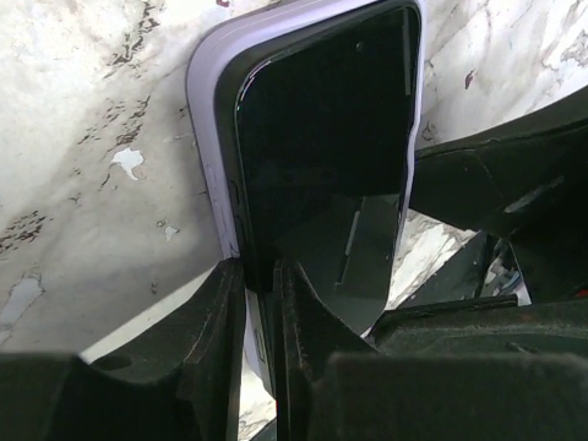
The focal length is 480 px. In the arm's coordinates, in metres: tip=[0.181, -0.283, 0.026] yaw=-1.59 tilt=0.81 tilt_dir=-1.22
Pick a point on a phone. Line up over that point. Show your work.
Phone: at (304, 85)
Going straight down, the gripper lands at: (260, 271)
Offset right in the picture ≈ 0.012 m
Offset up in the picture ≈ 0.058 m
Picture right, in the arm's axes = (cos(yaw), sin(yaw)) = (cos(-1.59), sin(-1.59)) = (-0.019, -1.000)
Picture up, in the arm's axes = (-sin(yaw), cos(yaw)) = (1.000, -0.019)
Move = offset right * picture right + offset up * picture up = 0.012 * (-0.019, -1.000) + 0.058 * (1.000, -0.019) = (0.058, -0.013) m
New position = tip + move = (0.181, -0.283) + (0.058, -0.013) = (0.239, -0.296) m
Length of the move = sqrt(0.058^2 + (-0.013)^2) = 0.059 m
Lined up before the move (within 0.02 m)? 0.059 >= 0.02, so no
